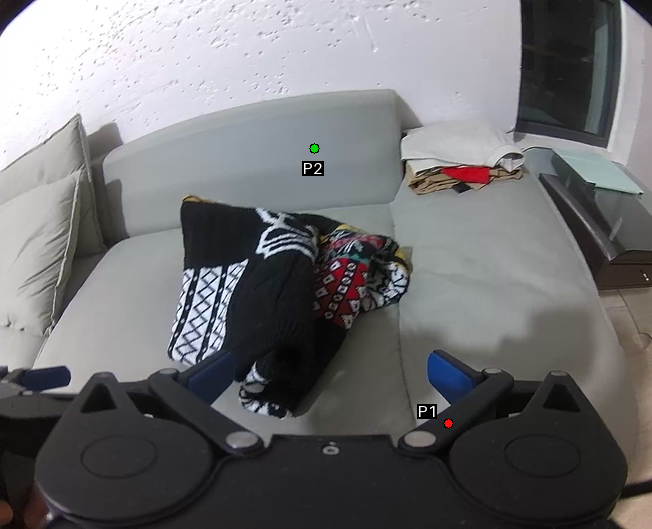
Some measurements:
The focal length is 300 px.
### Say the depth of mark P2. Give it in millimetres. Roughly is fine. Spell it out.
Six hundred nine millimetres.

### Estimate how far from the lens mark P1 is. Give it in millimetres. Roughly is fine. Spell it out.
Sixty-two millimetres.

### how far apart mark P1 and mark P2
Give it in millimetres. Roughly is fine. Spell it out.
Six hundred thirty-seven millimetres.

